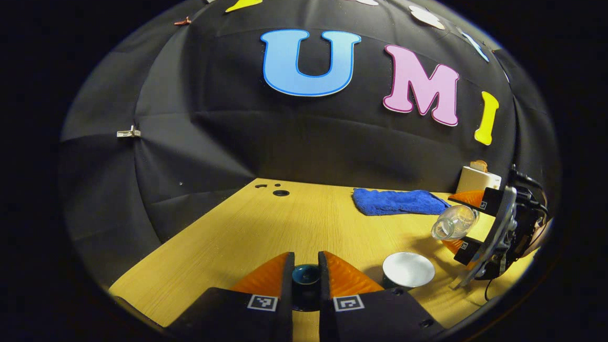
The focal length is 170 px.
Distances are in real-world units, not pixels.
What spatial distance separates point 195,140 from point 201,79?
281 mm

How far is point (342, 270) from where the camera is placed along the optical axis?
0.101 metres

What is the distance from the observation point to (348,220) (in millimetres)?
393

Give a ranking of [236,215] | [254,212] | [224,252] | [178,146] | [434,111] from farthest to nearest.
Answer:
[178,146]
[434,111]
[254,212]
[236,215]
[224,252]

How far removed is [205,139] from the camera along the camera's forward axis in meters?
0.566

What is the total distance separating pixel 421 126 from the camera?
481mm

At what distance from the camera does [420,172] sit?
55.8 centimetres

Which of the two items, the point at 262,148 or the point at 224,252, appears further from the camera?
the point at 262,148

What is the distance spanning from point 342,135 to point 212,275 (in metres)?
0.547

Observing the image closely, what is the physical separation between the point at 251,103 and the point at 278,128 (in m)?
0.139

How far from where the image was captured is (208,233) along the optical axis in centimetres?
27.7

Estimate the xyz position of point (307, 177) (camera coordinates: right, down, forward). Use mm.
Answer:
(15, 26, 635)

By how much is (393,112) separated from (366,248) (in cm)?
47.8

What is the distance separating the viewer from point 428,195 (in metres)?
0.493

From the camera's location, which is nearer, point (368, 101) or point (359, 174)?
point (368, 101)

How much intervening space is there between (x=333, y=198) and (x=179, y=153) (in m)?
0.599

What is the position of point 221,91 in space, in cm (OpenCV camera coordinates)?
(-29.6, -33.1, 49.7)

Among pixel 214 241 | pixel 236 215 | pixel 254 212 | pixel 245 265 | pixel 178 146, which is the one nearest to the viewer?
pixel 245 265

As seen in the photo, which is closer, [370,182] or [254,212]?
[254,212]

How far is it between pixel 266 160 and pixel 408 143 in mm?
533

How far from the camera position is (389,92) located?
17.74 inches

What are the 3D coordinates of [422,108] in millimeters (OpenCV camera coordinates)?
(417, -258, 447)

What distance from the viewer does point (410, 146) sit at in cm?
52.1
